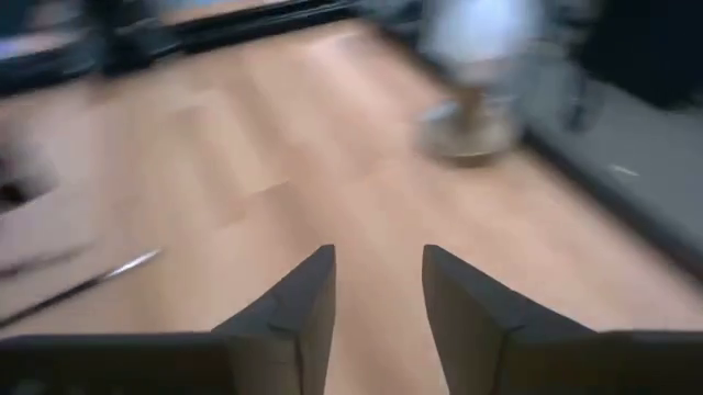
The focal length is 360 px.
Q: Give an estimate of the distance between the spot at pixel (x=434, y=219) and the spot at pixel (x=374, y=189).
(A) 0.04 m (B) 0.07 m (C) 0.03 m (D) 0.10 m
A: (B)
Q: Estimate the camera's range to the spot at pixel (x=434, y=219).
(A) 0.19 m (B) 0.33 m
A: (B)
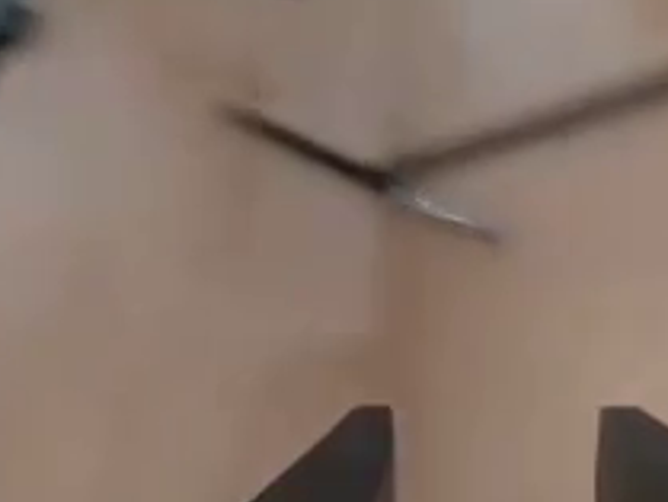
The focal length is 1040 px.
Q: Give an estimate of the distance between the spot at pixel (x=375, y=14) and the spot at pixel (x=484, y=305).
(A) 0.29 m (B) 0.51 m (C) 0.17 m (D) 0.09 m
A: (C)
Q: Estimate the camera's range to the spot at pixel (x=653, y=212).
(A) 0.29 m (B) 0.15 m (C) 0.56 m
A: (A)
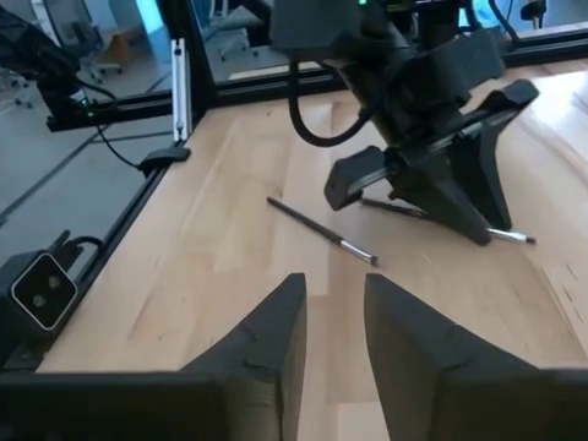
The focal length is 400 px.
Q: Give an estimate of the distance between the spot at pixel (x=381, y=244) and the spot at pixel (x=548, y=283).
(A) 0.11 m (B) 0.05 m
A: (A)
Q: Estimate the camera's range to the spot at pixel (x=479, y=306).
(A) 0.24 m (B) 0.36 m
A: (A)
